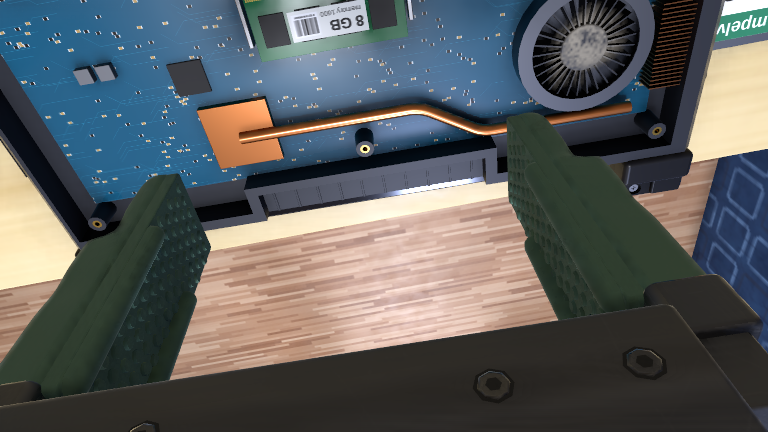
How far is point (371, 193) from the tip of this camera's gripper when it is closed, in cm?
12.8

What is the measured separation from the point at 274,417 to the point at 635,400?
41 millimetres

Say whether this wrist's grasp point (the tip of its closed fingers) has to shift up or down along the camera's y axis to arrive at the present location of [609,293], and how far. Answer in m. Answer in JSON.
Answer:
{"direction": "down", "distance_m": 0.022}

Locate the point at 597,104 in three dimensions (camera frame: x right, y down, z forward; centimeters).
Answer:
(10.5, -5.5, 25.0)

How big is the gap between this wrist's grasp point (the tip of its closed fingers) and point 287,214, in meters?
0.17

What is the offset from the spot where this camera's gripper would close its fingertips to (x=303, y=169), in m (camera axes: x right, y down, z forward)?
(-0.033, -0.016, 0.118)

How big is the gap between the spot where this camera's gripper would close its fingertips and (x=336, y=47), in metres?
0.10

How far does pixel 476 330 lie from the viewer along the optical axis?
67.50 inches

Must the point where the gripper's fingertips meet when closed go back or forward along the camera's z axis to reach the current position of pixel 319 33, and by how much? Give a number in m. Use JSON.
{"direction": "forward", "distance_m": 0.071}

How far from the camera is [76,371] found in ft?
0.29

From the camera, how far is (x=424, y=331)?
66.61 inches

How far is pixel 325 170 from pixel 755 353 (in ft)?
0.71

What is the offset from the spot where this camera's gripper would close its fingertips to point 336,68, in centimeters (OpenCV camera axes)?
(-1.2, -6.1, 8.8)

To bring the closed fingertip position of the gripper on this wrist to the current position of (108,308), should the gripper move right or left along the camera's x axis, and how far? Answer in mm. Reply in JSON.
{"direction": "left", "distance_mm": 44}

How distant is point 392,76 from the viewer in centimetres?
24.6

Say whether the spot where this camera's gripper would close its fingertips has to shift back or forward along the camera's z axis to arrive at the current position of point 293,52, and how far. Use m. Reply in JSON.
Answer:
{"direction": "forward", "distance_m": 0.077}

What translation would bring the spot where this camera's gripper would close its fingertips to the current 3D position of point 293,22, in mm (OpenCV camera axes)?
(-29, -75, 68)

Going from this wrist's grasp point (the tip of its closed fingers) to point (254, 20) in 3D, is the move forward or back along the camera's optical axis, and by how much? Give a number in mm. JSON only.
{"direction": "forward", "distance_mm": 67}

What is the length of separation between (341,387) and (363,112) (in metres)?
0.20

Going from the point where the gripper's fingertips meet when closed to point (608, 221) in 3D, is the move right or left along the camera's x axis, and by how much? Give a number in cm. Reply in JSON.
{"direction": "right", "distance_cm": 5.3}
